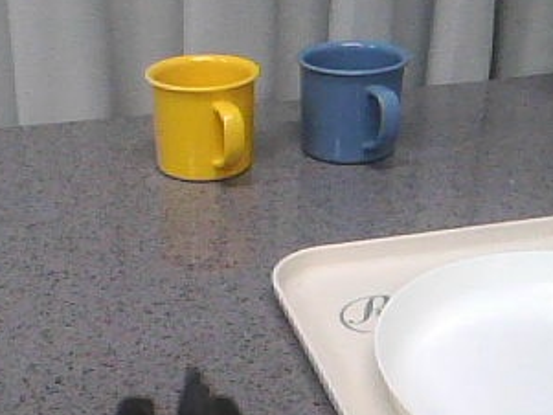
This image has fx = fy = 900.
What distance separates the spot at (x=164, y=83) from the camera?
62.5 centimetres
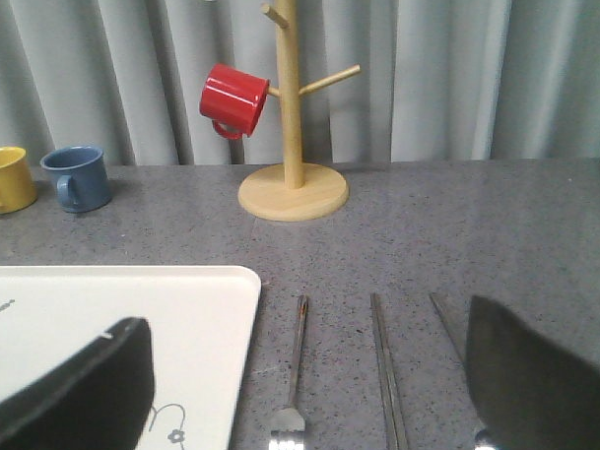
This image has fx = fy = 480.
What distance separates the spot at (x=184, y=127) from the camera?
74.7 centimetres
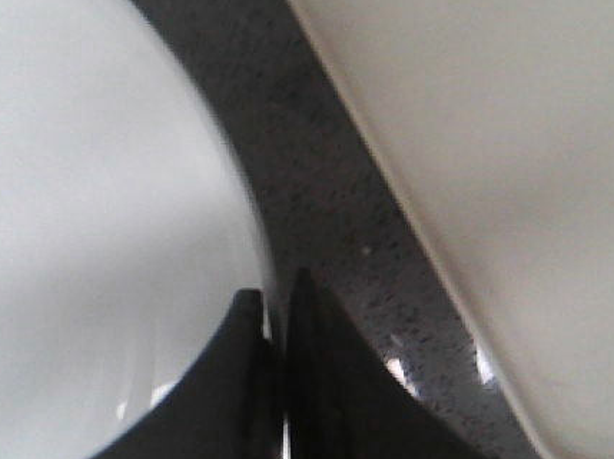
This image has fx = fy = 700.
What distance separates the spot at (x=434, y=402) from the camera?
25.4 centimetres
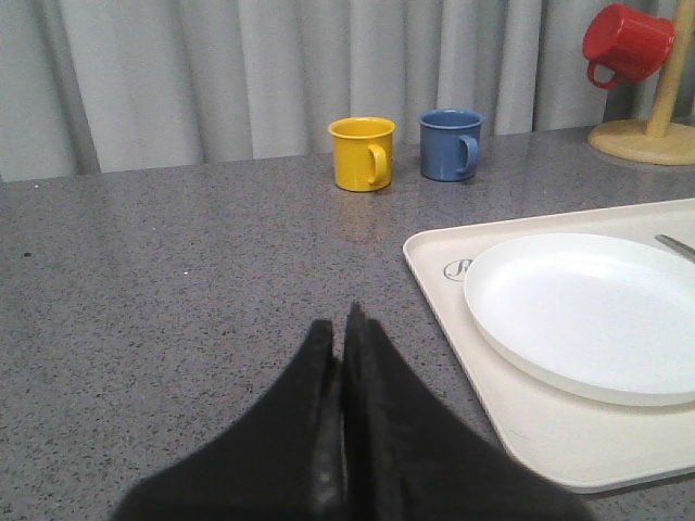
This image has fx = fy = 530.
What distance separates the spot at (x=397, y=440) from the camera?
7.1 centimetres
